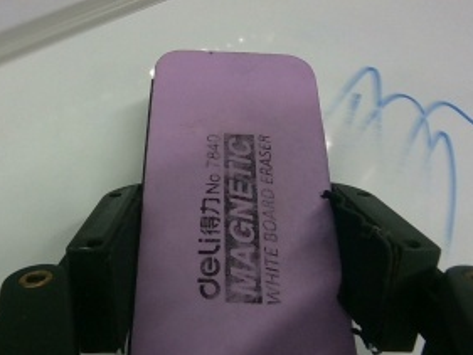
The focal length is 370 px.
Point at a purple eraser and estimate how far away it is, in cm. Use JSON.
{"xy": [241, 335], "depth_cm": 7.6}
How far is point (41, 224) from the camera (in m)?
0.123
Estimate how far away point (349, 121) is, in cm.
14.1
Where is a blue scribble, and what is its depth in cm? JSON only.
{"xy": [436, 137], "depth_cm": 13.8}
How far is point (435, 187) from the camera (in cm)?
12.9
